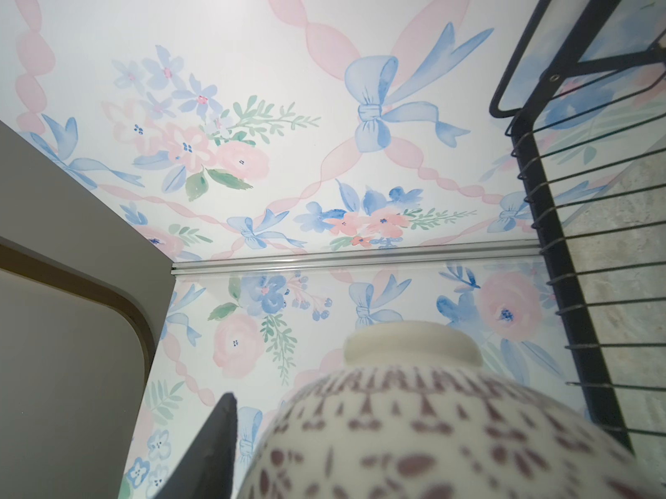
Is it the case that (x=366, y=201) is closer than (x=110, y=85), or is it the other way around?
(x=110, y=85)

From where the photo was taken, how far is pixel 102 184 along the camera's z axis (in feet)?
1.617

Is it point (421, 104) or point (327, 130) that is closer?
point (421, 104)

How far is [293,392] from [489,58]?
638 mm

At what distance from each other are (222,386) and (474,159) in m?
0.676

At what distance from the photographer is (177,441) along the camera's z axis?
581 millimetres

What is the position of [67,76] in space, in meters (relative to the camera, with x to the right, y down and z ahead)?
(-0.351, -0.216, 0.316)

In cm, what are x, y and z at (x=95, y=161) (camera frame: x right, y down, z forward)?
(-42.8, -15.0, 44.0)

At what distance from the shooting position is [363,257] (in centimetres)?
73.8

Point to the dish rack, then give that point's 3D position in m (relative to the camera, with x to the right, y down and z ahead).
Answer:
(559,259), at (0.178, 0.008, 0.260)

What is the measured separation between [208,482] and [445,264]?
0.748 metres

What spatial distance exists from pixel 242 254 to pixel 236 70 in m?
0.494

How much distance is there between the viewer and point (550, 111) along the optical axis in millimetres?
418

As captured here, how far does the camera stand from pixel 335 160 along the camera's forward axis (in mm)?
471

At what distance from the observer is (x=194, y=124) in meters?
0.395

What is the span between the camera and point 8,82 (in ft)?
1.027

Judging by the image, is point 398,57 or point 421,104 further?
point 421,104

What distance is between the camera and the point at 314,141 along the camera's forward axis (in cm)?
43.6
